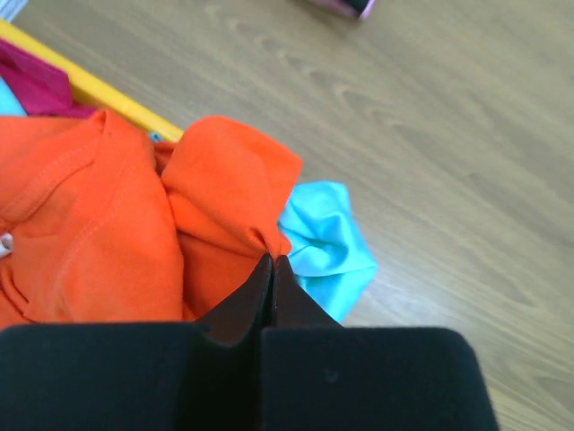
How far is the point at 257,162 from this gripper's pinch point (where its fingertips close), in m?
0.048

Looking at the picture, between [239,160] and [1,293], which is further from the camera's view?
[1,293]

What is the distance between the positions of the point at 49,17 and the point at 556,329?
0.552 metres

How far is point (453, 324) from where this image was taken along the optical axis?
337 millimetres

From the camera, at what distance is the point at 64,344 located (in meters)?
0.032

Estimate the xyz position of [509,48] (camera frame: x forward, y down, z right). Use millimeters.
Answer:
(373, -184, 237)

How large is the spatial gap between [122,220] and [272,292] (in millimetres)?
85

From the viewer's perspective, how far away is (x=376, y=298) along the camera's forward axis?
0.322 metres

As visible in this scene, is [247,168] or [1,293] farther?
[1,293]

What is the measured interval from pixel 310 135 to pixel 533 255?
264 mm

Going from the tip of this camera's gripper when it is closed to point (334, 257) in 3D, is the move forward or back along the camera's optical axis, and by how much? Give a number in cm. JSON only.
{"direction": "forward", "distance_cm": 8.6}

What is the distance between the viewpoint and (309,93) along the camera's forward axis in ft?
1.054

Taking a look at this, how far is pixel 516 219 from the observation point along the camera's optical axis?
36.0 centimetres

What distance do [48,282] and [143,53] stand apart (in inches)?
8.38

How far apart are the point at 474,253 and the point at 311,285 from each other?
7.74 inches

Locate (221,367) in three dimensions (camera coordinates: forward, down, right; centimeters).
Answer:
(4.6, 2.0, -0.9)

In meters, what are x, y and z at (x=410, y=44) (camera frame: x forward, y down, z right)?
(0.347, -0.175, 0.121)

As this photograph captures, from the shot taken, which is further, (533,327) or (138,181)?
(533,327)

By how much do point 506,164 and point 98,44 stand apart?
40.0cm

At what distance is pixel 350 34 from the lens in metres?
0.334

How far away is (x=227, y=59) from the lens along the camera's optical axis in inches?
12.09

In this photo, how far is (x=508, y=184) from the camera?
36.1cm

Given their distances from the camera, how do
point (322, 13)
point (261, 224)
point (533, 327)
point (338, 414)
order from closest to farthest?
point (338, 414) → point (261, 224) → point (322, 13) → point (533, 327)

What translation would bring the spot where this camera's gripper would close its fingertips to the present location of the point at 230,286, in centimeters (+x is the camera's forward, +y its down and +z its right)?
(1.8, 1.3, -2.2)

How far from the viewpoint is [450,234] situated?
343 millimetres

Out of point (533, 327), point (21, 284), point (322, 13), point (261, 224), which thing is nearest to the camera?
point (261, 224)

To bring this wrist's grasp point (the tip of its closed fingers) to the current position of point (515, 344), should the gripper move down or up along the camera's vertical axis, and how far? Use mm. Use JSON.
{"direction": "down", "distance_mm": 107}
